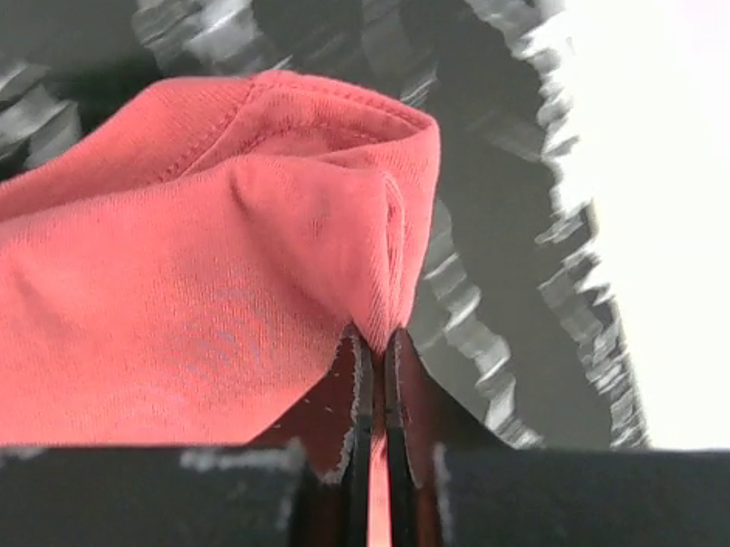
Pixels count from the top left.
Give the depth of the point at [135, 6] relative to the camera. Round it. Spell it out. fourteen centimetres
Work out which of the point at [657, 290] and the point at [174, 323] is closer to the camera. the point at [174, 323]
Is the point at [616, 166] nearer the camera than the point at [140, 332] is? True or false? false
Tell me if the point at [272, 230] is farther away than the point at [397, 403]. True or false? true
